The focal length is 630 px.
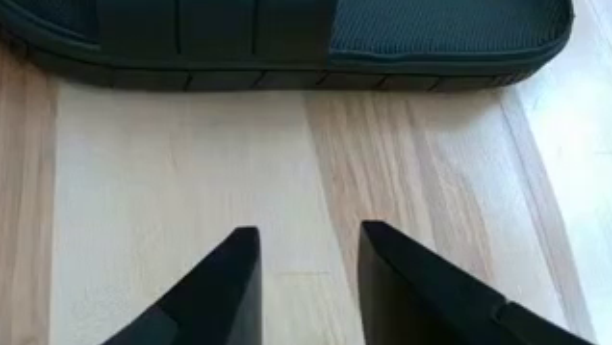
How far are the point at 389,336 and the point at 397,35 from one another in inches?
6.76

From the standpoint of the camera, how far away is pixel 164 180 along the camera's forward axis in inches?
8.02

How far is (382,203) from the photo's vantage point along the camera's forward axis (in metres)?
0.24

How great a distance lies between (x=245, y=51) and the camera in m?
0.21

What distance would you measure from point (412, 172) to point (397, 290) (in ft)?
0.55

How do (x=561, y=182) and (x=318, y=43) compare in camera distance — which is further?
(x=561, y=182)

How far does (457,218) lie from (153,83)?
0.414 feet

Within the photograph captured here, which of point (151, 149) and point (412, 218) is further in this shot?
point (412, 218)

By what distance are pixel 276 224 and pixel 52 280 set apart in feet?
0.24

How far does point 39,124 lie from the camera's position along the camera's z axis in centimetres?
19.4

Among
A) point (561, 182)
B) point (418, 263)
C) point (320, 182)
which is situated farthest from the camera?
point (561, 182)

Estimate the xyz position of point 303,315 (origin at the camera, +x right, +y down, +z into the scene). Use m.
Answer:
(-0.001, 0.046, 0.203)

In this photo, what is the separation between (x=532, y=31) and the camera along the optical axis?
0.27 metres

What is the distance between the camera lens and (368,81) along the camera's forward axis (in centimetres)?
24.6

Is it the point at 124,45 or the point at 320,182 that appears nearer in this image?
the point at 124,45

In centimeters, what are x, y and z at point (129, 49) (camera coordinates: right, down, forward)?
(-5.6, -3.9, 19.3)

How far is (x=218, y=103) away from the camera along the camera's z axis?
0.744 ft

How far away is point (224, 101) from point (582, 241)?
16.1 cm

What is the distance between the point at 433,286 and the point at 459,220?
172 mm

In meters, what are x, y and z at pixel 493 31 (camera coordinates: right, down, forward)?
(0.078, -0.059, 0.265)

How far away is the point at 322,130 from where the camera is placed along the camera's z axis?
0.789ft

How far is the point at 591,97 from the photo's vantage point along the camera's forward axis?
319 mm

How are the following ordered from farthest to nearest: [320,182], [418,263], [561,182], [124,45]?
[561,182]
[320,182]
[124,45]
[418,263]
